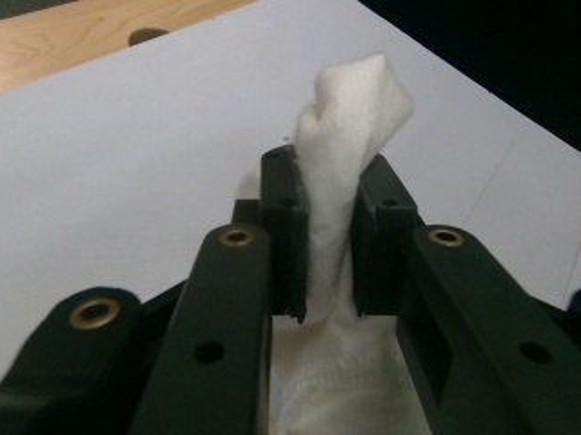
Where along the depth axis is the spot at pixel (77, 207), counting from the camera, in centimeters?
23.5 cm

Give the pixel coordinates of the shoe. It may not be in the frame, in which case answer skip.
skip

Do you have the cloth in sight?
yep

